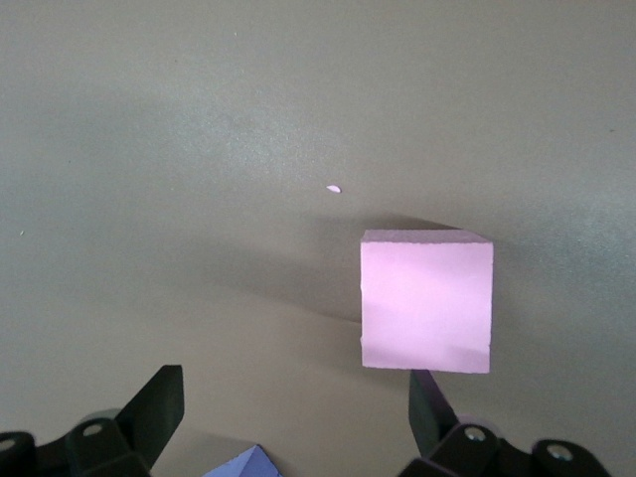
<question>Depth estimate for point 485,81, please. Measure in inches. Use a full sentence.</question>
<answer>Point 485,81 appears at a camera distance of 8.5 in.</answer>
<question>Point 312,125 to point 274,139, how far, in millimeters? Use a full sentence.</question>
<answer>A string stretched from point 312,125 to point 274,139 would measure 25 mm.</answer>
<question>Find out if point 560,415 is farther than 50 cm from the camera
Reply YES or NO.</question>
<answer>NO</answer>
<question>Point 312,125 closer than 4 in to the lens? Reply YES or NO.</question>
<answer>NO</answer>
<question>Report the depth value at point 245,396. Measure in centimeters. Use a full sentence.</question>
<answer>In this image, the depth of point 245,396 is roughly 27.0 cm.</answer>
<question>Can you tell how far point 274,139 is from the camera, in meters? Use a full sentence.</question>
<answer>The estimated depth of point 274,139 from the camera is 0.240 m.</answer>
